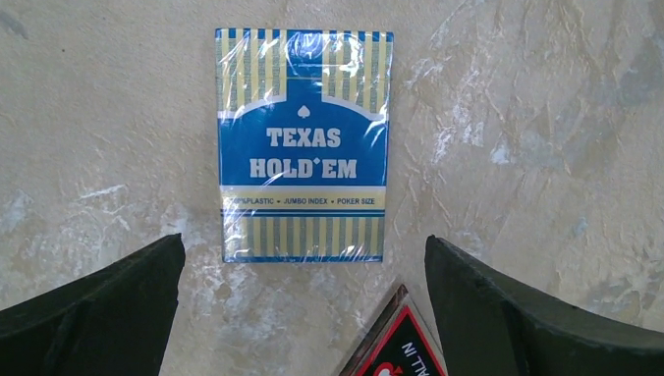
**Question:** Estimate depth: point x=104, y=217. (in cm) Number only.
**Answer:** 18.2

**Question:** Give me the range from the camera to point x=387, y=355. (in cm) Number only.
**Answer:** 19.9

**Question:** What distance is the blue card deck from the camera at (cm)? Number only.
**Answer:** 15.9

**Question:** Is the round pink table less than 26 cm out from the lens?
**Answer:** no round pink table visible

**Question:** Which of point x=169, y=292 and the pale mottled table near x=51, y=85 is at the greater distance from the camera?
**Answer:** pale mottled table near x=51, y=85

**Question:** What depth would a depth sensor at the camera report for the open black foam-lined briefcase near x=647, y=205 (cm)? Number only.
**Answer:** open black foam-lined briefcase not visible

